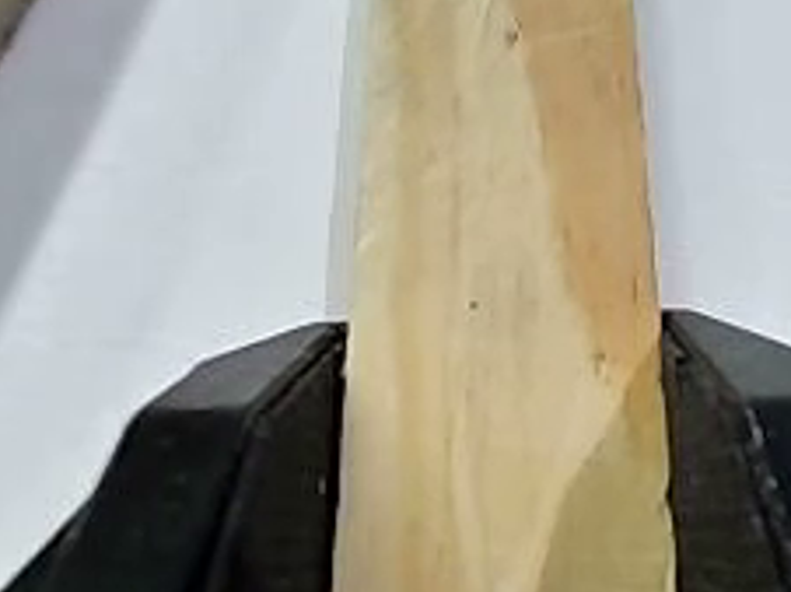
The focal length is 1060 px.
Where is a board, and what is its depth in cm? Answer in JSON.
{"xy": [502, 513], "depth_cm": 8.8}
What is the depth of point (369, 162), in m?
0.10
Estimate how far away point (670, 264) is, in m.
0.12
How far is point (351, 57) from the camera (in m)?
0.13
